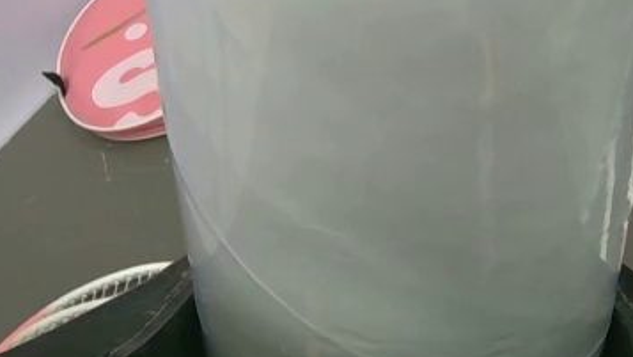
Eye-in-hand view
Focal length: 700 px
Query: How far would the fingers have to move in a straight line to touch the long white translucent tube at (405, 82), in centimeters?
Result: From the fingertips, the distance to the long white translucent tube at (405, 82) comes to 8.6 centimeters.
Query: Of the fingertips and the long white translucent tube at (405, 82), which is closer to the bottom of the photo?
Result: The fingertips are closer to the bottom edge than the long white translucent tube at (405, 82).
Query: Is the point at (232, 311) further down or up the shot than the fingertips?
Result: In the shot, the point at (232, 311) appears further down.
